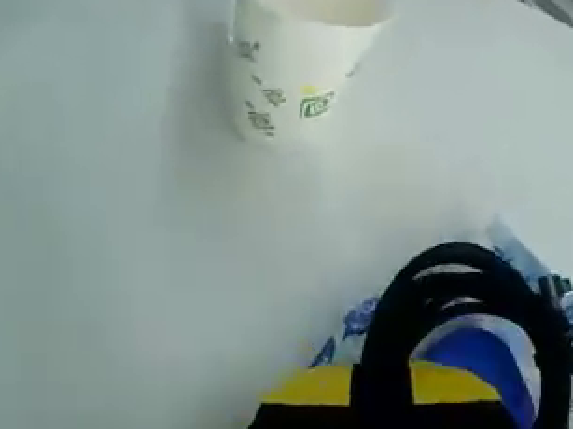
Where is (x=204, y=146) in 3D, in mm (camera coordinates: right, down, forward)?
(-42, -33, 193)

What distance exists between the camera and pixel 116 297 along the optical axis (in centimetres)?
14.4

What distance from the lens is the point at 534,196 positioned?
0.234 meters

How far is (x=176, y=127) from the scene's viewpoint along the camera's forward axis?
0.195 meters

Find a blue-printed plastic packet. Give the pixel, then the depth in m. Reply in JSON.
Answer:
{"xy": [510, 370], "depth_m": 0.146}

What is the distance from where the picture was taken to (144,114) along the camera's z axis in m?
0.195

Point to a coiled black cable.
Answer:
(473, 286)

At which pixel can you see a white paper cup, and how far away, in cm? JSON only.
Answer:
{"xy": [299, 47], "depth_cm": 14.1}

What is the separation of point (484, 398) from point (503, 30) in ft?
1.544

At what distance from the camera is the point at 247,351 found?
14.5 cm

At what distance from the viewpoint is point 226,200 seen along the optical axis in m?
0.180

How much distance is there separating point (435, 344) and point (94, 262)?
0.144 metres

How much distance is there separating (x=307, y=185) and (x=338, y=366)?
0.108 metres

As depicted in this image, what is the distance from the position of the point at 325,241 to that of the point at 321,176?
0.038 meters

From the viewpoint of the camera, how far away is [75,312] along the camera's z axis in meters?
0.136

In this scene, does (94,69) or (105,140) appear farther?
(94,69)

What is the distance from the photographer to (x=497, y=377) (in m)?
0.143

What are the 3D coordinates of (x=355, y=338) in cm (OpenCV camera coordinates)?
(2.5, 4.8, 14.6)

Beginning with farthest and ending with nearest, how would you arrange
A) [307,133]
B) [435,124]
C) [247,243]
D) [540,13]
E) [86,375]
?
[540,13] → [435,124] → [307,133] → [247,243] → [86,375]
